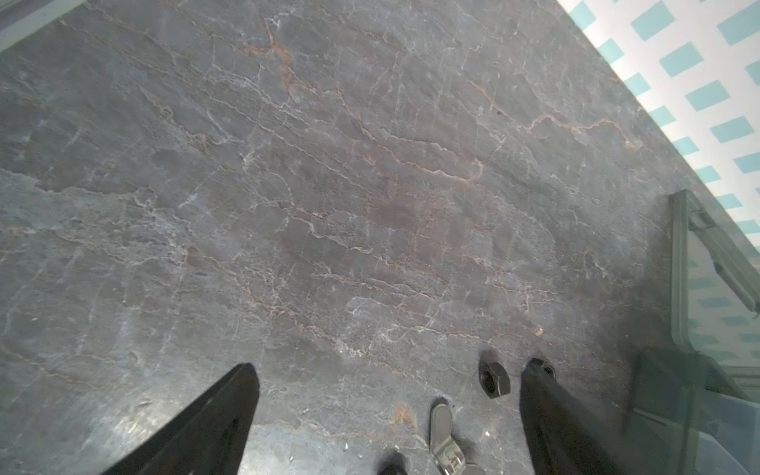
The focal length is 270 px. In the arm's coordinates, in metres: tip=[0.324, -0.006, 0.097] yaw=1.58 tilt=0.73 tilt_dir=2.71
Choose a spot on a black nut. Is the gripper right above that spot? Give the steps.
Black nut: pixel (494, 378)
Going straight down, the gripper lands at: (334, 337)
Error right in the picture ≈ 0.115 m
Error up in the picture ≈ -0.032 m
Picture right, in the arm's axes = (cos(yaw), sin(yaw)) = (cos(1.58), sin(1.58)) = (-0.009, 1.000)
Picture up, in the arm's axes = (-sin(yaw), cos(yaw)) = (-1.000, -0.009)
Move = error right · picture right + error up · picture up = 0.115 · (-0.009, 1.000) + (-0.032) · (-1.000, -0.009) = (0.031, 0.115) m
Goal = tip + move = (0.324, -0.006) + (0.031, 0.115) = (0.355, 0.109) m
Distance to move = √(0.031² + 0.115²) = 0.119 m
Lined up (within 0.02 m)? 0.119 ≥ 0.02, so no
